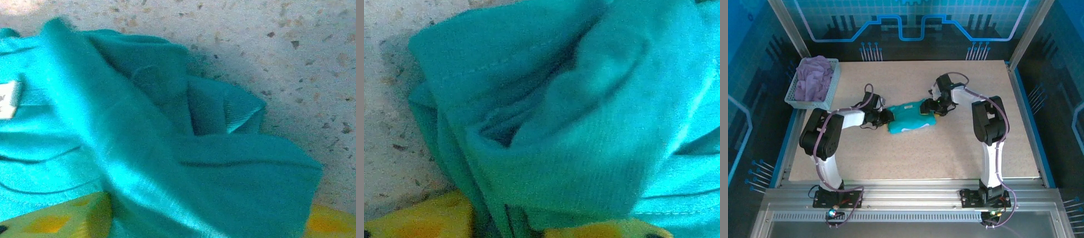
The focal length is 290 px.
What side-to-side motion aligns the claw with the t-shirt at x=577, y=112? (Unit: inches) Use signs: + is right.

+0.6

What's the z-distance of the t-shirt at x=577, y=112 from the camera? (Unit: inches)

2.4

